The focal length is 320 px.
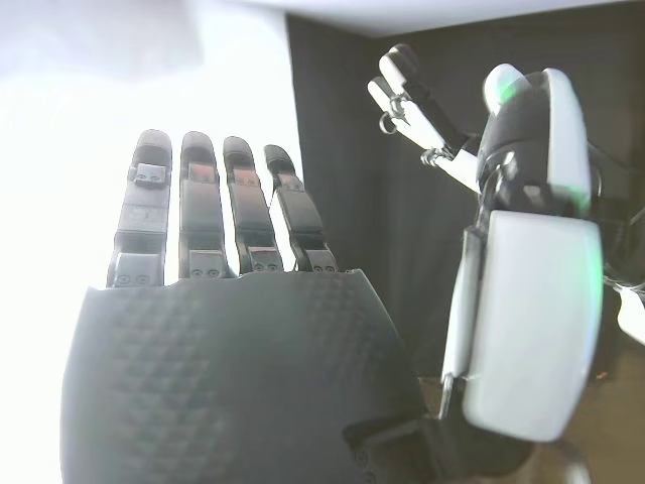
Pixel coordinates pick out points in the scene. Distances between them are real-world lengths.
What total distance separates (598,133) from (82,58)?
87.3cm

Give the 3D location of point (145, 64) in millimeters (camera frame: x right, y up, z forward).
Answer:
(-235, 257, 406)

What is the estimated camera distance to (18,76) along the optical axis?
313 mm

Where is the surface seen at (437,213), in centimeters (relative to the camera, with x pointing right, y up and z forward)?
(29.5, 12.1, 83.2)

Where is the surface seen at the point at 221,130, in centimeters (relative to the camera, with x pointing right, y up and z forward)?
(-16.3, 20.5, 50.5)

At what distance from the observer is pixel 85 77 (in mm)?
358

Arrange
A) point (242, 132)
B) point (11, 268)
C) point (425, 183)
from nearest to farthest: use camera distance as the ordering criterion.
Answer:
point (11, 268)
point (242, 132)
point (425, 183)

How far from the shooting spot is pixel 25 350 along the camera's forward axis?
1.166 ft

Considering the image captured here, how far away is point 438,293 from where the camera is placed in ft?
2.888

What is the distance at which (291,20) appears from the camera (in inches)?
22.59

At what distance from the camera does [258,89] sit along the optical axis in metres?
0.547

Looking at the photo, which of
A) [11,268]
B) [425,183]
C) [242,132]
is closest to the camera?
[11,268]

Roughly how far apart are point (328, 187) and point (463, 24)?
431mm

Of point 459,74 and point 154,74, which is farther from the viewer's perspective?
point 459,74

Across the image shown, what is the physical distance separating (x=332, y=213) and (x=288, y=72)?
31.6cm

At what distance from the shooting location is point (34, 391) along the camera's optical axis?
36.6cm

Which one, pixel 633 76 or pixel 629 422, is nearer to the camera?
pixel 633 76

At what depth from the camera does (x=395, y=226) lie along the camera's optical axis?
86.5 centimetres

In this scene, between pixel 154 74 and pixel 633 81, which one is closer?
pixel 154 74

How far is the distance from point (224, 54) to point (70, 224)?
33.6 cm

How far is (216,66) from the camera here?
482mm

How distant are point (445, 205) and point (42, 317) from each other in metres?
0.819

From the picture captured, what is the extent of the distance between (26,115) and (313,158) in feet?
1.562
